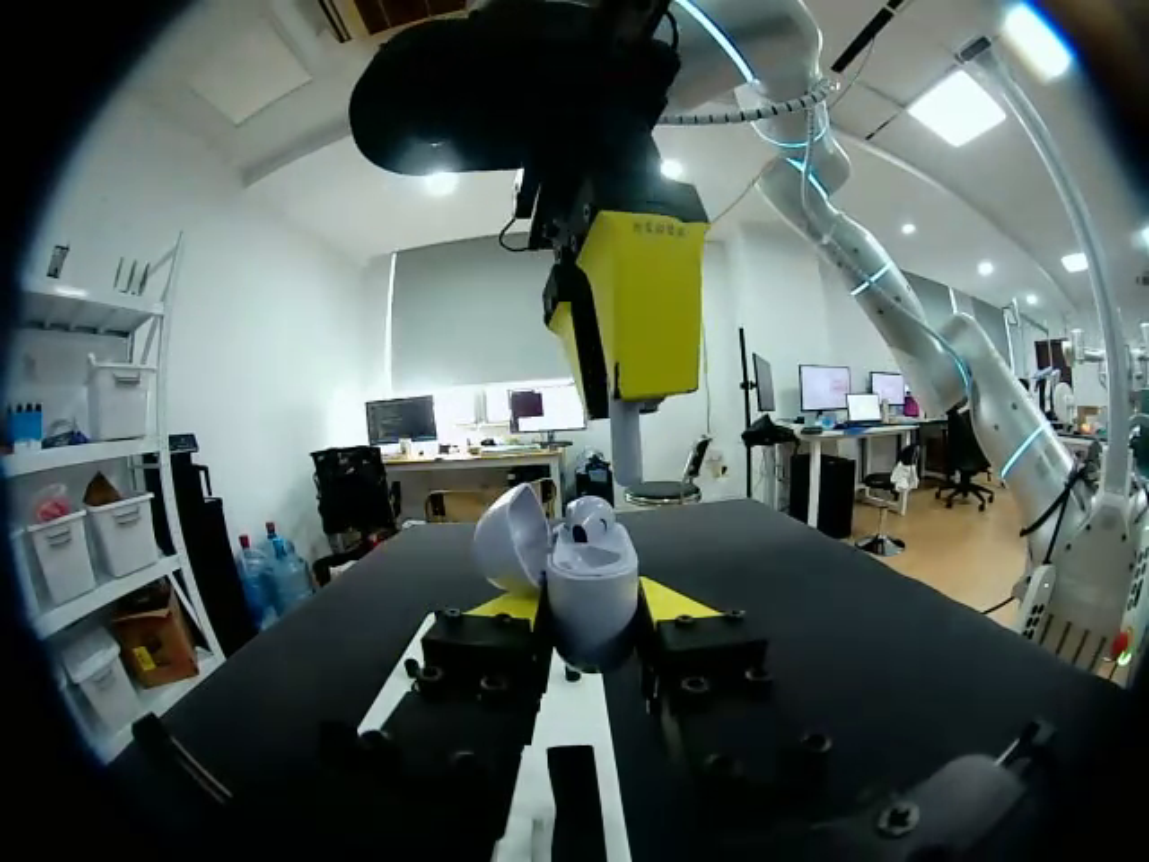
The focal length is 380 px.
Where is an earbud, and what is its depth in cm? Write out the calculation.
Pixel: (587, 519)
Edges: (564, 519), (614, 519)
Size in pixels = 614 - 564 = 50 px
Real size: about 1.4 cm
Depth = focal length * real size / size in pixels = 380 * 1.4 / 50 = 10.6 cm
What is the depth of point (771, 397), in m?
2.30
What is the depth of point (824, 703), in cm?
16.2
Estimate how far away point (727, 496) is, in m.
2.94
